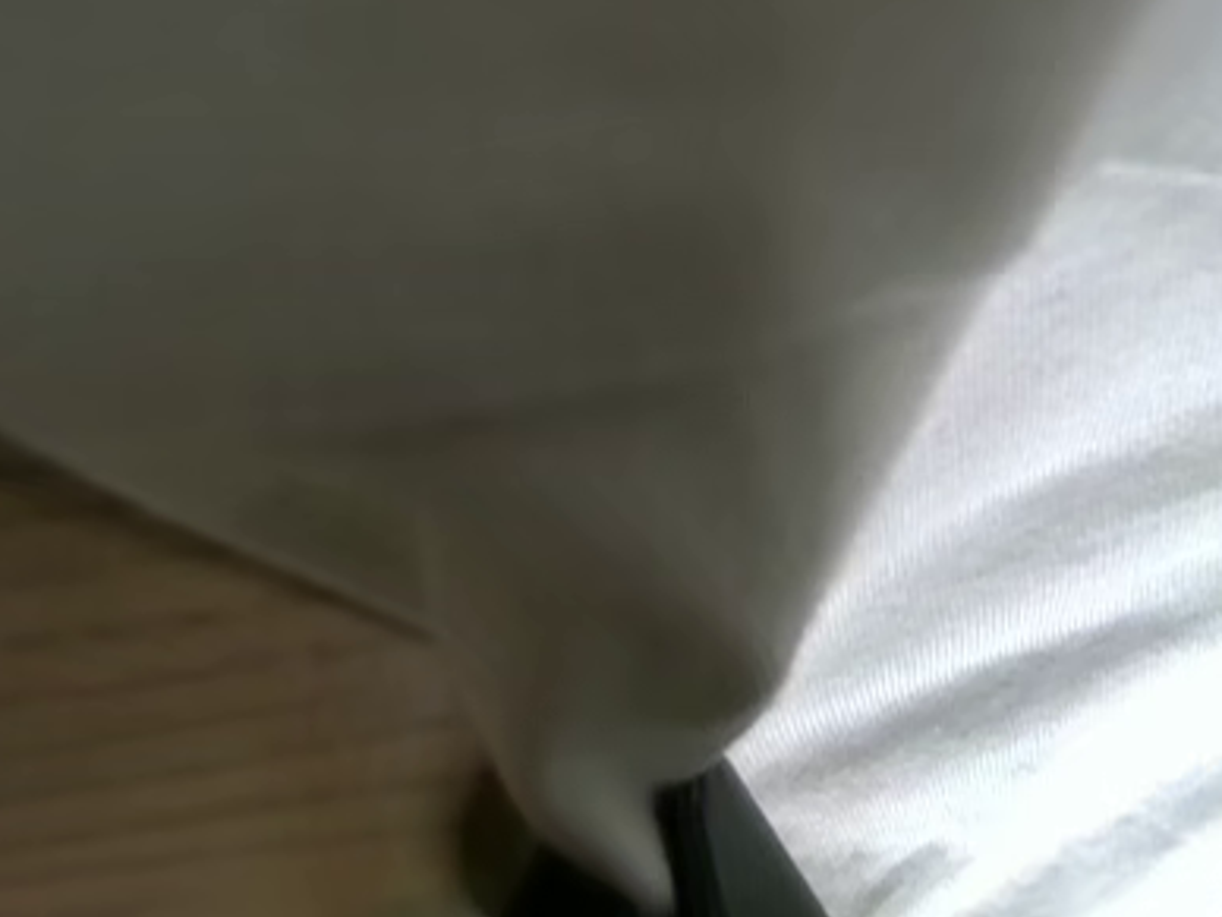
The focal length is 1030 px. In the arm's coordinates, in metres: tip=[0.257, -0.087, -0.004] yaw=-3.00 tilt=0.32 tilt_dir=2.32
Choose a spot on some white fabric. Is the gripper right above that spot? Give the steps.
White fabric: pixel (439, 206)
Going straight down, the gripper lands at: (634, 724)
Gap right in the picture ≈ -0.011 m
Gap up in the picture ≈ 0.055 m
Picture right, in the arm's axes = (cos(yaw), sin(yaw)) = (cos(-3.00), sin(-3.00)) = (-0.990, -0.141)
Picture up, in the arm's axes = (-sin(yaw), cos(yaw)) = (0.141, -0.990)
Move = gap right × picture right + gap up × picture up = -0.011 × (-0.990, -0.141) + 0.055 × (0.141, -0.990) = (0.019, -0.053) m
New position = tip + move = (0.257, -0.087) + (0.019, -0.053) = (0.276, -0.140) m
Length of the move = √(0.019² + (-0.053)²) = 0.056 m
Lined up (within 0.02 m)? 0.056 ≥ 0.02, so no
